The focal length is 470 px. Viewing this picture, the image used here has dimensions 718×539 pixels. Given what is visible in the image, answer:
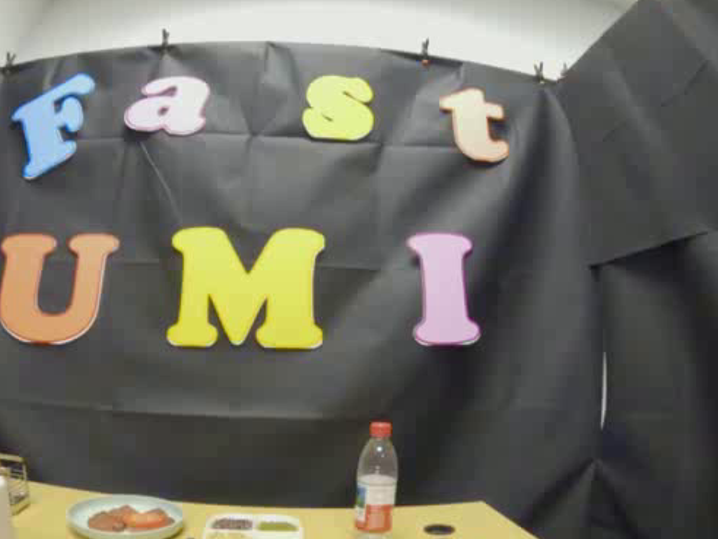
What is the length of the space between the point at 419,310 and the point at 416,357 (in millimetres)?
126

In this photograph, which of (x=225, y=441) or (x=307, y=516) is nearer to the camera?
(x=307, y=516)

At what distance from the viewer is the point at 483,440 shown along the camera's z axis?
41.16 inches

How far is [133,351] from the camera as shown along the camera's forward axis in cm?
98.3

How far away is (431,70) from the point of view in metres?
1.286

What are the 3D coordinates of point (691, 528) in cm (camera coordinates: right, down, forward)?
(70.6, 56.2, 63.0)

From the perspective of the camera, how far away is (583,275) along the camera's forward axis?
3.699 ft

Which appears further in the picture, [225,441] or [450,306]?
[450,306]

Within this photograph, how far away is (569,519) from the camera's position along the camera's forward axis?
37.93 inches

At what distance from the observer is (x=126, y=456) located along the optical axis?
896 millimetres

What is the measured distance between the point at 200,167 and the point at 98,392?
2.235ft

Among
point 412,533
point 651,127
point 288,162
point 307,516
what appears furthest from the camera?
point 288,162

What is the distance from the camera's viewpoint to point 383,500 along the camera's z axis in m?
0.633

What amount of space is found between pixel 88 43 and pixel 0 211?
709 mm

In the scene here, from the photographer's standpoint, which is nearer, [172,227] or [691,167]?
[691,167]

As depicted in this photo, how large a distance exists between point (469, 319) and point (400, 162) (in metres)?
0.491

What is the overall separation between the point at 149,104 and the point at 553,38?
1.336m

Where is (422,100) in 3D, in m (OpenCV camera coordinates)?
(0.183, -0.562, 1.259)

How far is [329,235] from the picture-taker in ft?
3.732

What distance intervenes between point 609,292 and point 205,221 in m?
1.020

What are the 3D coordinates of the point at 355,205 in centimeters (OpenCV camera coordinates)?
(-0.8, -18.5, 116.8)

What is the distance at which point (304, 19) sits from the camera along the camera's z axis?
128.5cm

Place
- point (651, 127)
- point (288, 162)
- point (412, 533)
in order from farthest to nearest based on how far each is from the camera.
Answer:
point (288, 162) → point (651, 127) → point (412, 533)
